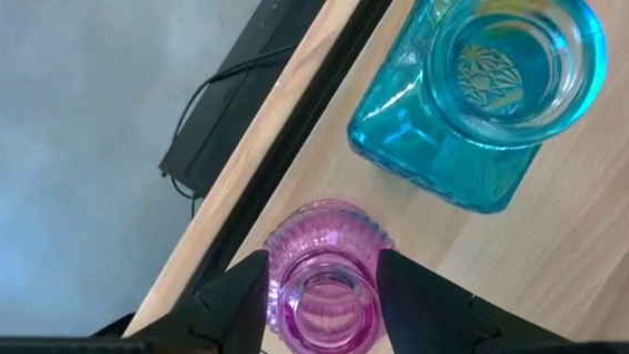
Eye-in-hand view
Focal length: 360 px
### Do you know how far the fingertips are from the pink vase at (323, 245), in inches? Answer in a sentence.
Distance from the claw tips to the pink vase at (323, 245) is estimated at 0.4 in.

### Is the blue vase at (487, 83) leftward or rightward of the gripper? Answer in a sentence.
To center on the blue vase at (487, 83), the arm must translate right.

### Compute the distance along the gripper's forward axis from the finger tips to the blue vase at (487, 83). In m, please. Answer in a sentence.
The forward distance from the fingertips along the tool axis to the blue vase at (487, 83) is 0.010 m.

